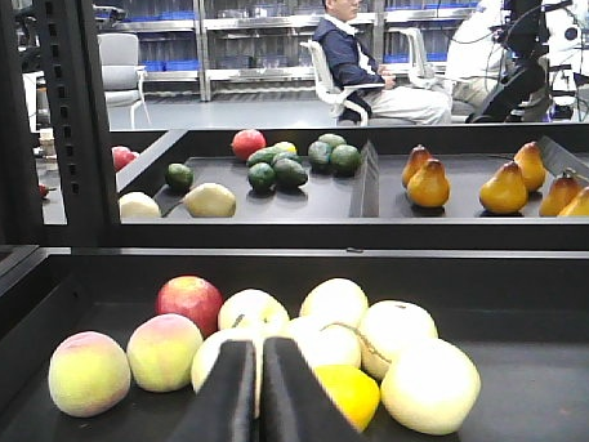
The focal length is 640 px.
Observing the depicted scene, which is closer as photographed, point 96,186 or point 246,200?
point 96,186

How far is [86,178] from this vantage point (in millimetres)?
814

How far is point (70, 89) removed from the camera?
77.5 cm

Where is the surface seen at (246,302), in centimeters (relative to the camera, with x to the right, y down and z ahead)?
(-5.0, 8.6, 66.8)

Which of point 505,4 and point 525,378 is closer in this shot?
point 525,378

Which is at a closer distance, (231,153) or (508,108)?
(231,153)

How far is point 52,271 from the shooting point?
812 mm

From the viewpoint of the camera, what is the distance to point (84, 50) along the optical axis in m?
0.80

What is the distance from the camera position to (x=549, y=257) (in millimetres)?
776

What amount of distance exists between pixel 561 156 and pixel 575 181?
36.2cm

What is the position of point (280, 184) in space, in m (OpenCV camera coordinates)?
(-0.029, -0.073, 1.305)

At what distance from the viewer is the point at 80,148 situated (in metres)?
0.80

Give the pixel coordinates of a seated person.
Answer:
(360, 54)

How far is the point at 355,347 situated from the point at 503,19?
7.063ft

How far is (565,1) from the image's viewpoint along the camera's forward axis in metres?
2.12

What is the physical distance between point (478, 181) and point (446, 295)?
594 millimetres

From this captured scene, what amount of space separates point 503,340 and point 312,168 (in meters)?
0.80

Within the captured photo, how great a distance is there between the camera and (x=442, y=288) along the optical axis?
792mm
